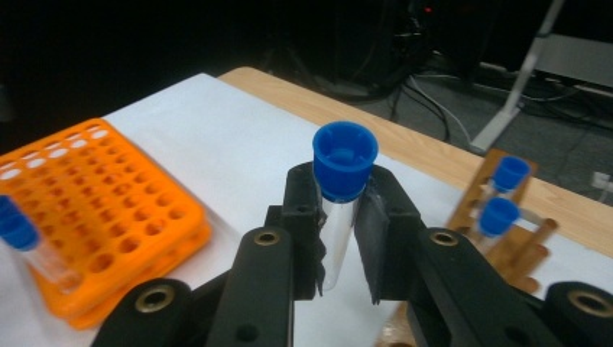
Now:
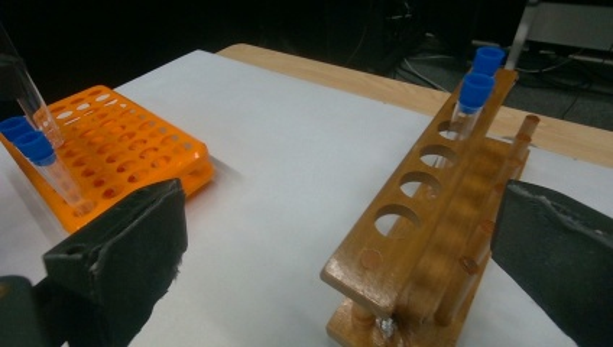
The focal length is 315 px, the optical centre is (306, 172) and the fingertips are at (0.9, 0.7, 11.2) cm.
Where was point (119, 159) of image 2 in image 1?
[113, 218]
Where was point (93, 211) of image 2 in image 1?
[79, 289]
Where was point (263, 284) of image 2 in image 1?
out of view
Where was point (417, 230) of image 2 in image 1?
out of view
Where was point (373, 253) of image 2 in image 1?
out of view
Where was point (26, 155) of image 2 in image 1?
[9, 242]
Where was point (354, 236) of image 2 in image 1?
out of view
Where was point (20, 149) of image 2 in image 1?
[4, 238]
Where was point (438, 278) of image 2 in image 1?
out of view
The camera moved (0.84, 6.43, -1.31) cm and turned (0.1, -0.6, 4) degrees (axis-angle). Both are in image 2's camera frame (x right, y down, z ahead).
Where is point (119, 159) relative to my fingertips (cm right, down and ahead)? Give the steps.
In image 1: (113, 218)
Lens distortion: small
With the camera's turn undone = (113, 218) rotated by (-0.1, 0.6, -4) degrees = (121, 231)
Shift in y = 231 - 159 = 72 px
Pixels from centre = 231 - 172 = 59 px
Depth = (focal length * move down - pixels from centre * move ahead) / shift = (315 * 6.43 - 59 * (-1.31)) / 72 = (2025.45 - (-77.29)) / 72 = 2102.74 / 72 = 29.2 cm
Right of the camera = (x - centre x) * depth / focal length = (119 - 306) * 29.2 / 315 = -17.3 cm
Down from the camera = (y - centre y) * depth / focal length = (159 - 172) * 29.2 / 315 = -1.2 cm
From the fingertips = (right, down, depth) - fingertips = (-17.3, -1.2, 29.2) - (0.9, 0.7, 11.2) = (-18.2, -1.9, 18.0) cm
Between the fingers? no
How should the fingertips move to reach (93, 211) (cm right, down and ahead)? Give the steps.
In image 1: (79, 289)
Lens distortion: small
With the camera's turn undone = (79, 289) rotated by (-0.1, 0.6, -4) degrees = (92, 304)
Shift in y = 304 - 211 = 93 px
Pixels from centre = 304 - 172 = 132 px
Depth = (focal length * move down - pixels from centre * move ahead) / shift = (315 * 6.43 - 132 * (-1.31)) / 93 = (2025.45 - (-172.92)) / 93 = 2198.37 / 93 = 23.6 cm
Right of the camera: about -16.1 cm
Down from the camera: about 3.0 cm
From the fingertips = (right, down, depth) - fingertips = (-16.1, 3.0, 23.6) - (0.9, 0.7, 11.2) = (-17.0, 2.3, 12.4) cm
Between the fingers? no
